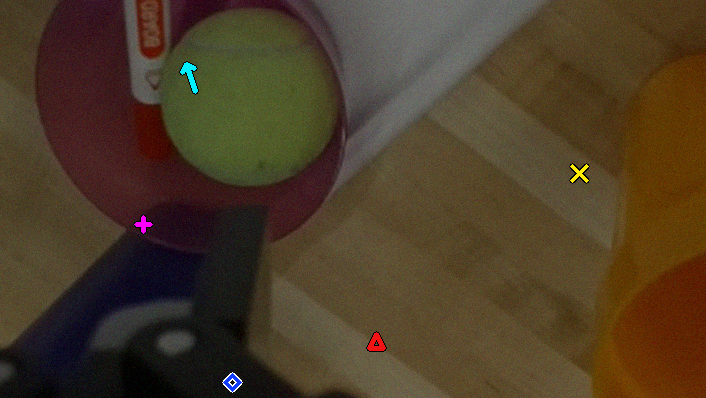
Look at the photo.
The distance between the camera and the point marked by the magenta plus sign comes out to 39.6cm.
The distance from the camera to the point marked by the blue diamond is 10.8cm.
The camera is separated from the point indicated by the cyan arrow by 33.9cm.
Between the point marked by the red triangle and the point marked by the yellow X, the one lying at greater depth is the point marked by the red triangle.
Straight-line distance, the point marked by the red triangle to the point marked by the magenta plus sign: 12.5cm.
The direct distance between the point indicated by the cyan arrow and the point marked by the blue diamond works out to 24.4cm.
